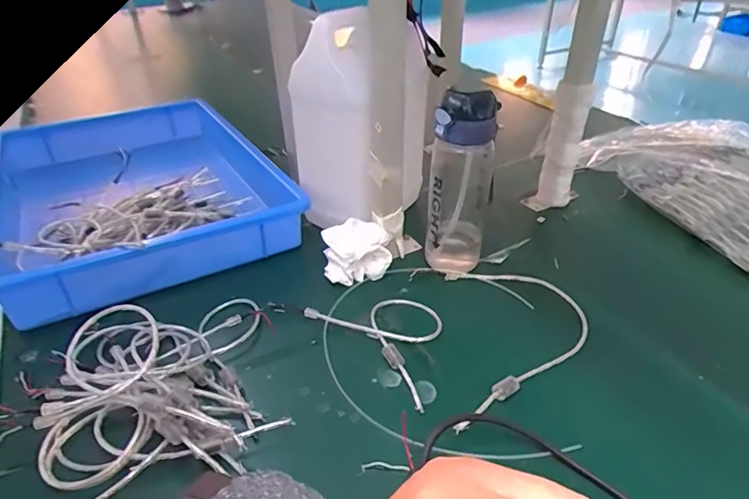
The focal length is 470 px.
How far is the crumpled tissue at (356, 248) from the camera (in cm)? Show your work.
Opposite edges: (324, 254), (392, 254)
Real size ≈ 9.0 cm
Size in the image = 392 - 324 = 68 px
Distance from the camera = focal length × real size / size in the image = 470 × 9.0 / 68 = 62.2 cm
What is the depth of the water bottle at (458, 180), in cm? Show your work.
Opposite edges: (469, 91), (451, 274)
Real size ≈ 23.2 cm
Size in the image = √((469 - 451)² + (274 - 91)²) = 184 px
Distance from the camera = focal length × real size / size in the image = 470 × 23.2 / 184 = 59.3 cm
